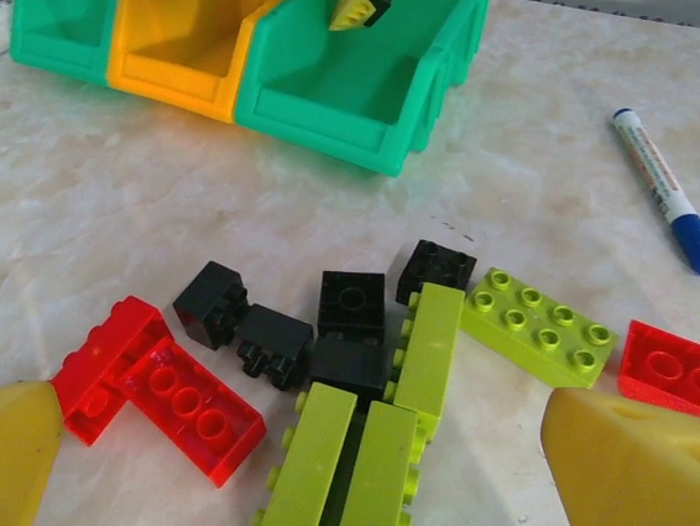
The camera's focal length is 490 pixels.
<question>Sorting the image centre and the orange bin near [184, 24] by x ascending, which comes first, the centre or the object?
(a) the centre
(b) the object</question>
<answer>b</answer>
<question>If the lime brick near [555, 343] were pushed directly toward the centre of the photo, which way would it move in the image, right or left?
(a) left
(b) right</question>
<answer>a</answer>
